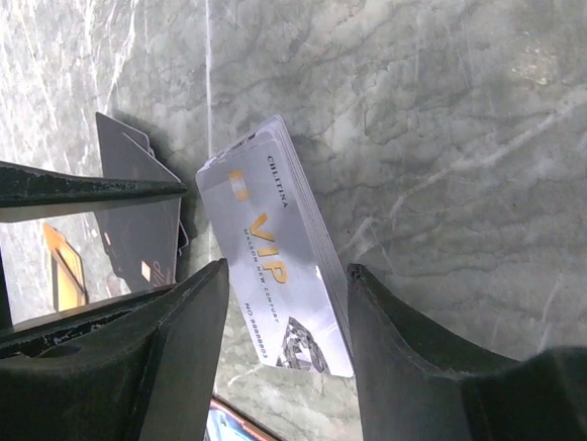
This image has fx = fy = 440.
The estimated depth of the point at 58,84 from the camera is 11.2in.
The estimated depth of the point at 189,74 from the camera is 7.3in.
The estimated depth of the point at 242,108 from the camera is 6.6in.
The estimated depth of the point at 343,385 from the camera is 6.9in.
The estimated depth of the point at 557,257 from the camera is 4.1in.
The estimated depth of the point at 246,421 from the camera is 9.5in.
